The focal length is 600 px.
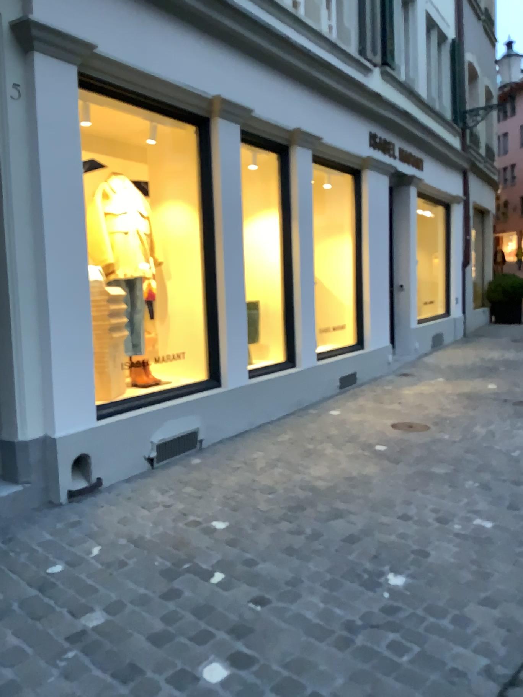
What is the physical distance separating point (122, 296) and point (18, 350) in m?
1.33

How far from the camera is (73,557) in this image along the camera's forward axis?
287cm

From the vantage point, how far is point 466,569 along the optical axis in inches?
107

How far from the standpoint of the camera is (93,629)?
231 centimetres

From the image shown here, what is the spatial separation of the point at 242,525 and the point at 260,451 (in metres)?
1.35

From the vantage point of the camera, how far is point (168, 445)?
14.5 feet

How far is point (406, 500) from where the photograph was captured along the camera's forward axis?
3.51 metres

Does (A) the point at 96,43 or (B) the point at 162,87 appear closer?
(A) the point at 96,43

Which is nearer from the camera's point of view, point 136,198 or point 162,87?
point 162,87

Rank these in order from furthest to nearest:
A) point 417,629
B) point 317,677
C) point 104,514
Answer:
1. point 104,514
2. point 417,629
3. point 317,677

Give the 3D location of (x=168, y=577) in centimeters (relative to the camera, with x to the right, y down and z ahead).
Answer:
(-41, 101, 268)

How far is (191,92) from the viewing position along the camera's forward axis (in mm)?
4468

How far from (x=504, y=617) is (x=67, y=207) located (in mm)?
3051

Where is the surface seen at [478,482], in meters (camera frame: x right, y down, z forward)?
(1.34, 0.83, 3.75)

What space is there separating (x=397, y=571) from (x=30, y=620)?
1.55 meters

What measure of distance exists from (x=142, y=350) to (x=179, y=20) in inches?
99.2

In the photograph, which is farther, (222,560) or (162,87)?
(162,87)

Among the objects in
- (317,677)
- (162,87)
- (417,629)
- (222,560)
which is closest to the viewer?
(317,677)

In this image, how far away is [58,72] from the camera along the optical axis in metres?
3.48

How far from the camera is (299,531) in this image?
3.13m

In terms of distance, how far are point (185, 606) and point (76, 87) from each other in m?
3.10

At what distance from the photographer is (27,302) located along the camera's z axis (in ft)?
11.3

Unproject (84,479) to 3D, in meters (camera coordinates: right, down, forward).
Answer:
(-1.10, 0.82, 3.74)
